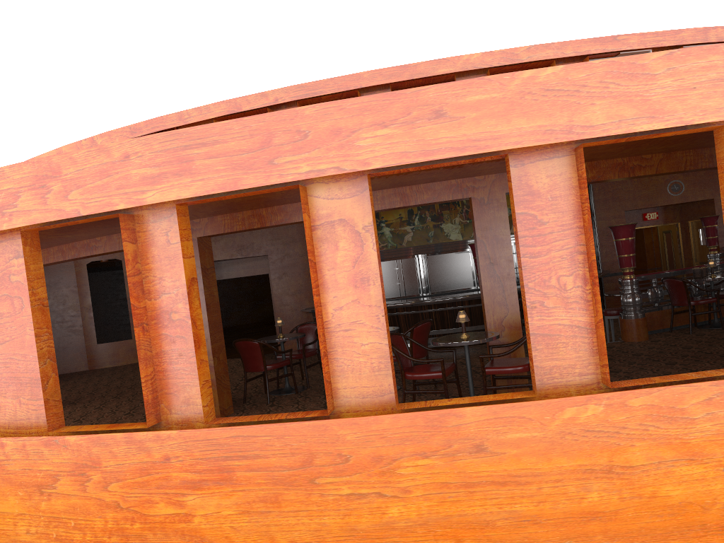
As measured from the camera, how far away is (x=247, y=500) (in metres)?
3.96

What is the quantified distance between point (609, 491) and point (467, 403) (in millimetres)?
938

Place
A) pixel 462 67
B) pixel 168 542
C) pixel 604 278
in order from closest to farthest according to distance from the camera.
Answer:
1. pixel 168 542
2. pixel 462 67
3. pixel 604 278

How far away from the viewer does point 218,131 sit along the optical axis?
3881mm

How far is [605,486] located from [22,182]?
166 inches

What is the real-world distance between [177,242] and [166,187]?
42 cm

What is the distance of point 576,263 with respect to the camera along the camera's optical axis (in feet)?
12.5

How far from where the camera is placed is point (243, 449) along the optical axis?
3.95 metres

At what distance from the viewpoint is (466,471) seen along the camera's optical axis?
3713 millimetres

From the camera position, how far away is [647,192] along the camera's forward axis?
51.1 ft

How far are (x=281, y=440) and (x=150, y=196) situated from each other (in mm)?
1752

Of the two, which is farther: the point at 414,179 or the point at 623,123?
the point at 414,179

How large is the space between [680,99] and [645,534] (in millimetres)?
2503

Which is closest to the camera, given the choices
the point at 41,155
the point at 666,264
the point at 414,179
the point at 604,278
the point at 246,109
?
the point at 414,179

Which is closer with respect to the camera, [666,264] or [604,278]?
[604,278]

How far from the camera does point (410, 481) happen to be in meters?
3.76

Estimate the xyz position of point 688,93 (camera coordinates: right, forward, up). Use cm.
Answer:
(185, 355, 106)

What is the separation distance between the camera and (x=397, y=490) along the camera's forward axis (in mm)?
3770

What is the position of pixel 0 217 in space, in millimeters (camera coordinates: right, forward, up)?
(-2528, 4382, 439)

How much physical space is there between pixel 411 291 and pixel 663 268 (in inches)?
283

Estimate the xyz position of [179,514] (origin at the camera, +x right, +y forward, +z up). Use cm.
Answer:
(-119, 408, -153)

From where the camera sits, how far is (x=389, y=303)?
1317 cm

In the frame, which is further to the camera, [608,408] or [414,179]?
[414,179]
